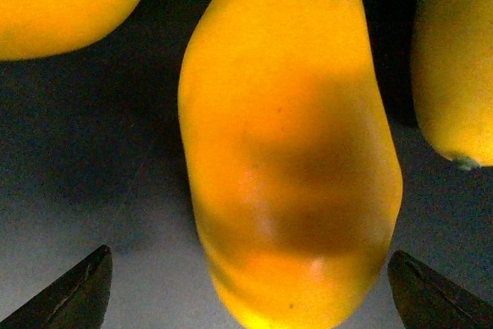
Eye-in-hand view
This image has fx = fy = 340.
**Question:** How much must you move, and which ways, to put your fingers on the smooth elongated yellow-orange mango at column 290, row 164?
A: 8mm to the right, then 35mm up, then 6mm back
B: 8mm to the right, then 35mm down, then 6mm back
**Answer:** A

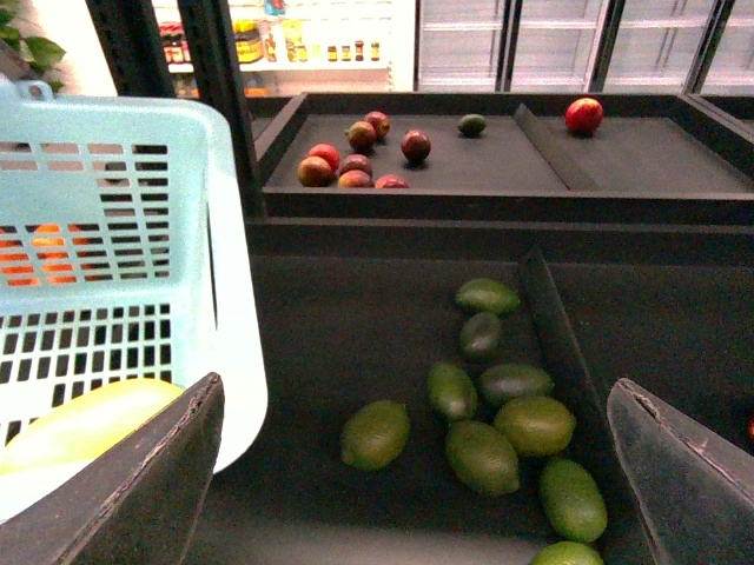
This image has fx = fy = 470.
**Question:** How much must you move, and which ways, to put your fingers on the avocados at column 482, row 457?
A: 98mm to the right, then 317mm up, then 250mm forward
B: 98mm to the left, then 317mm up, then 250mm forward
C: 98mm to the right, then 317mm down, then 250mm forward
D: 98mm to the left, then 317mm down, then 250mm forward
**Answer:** C

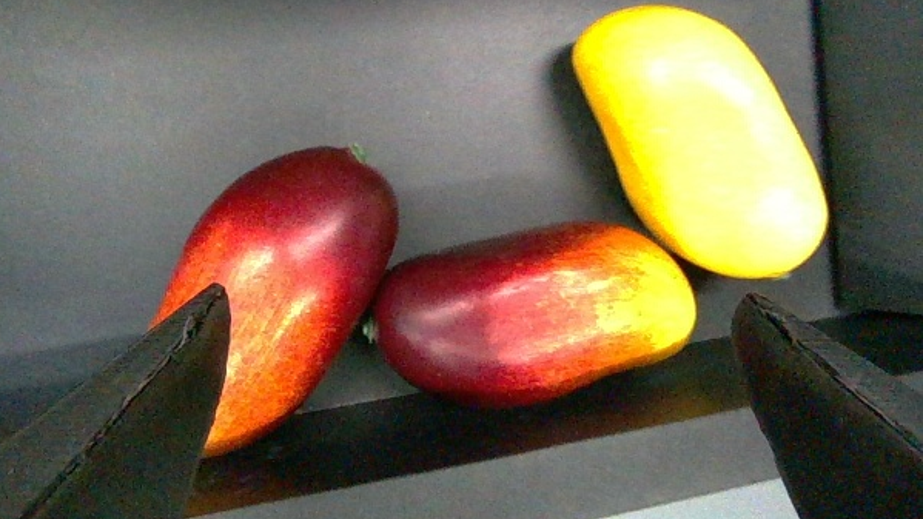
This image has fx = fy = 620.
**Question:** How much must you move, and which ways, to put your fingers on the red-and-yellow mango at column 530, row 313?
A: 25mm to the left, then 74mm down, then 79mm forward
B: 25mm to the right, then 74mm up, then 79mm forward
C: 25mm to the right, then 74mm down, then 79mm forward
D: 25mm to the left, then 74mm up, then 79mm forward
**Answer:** C

